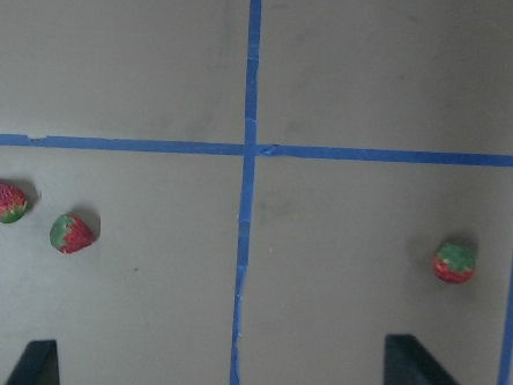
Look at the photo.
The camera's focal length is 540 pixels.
**Question:** Under 60 cm from my fingertips to the small red strawberry at 5,202?
**Answer:** yes

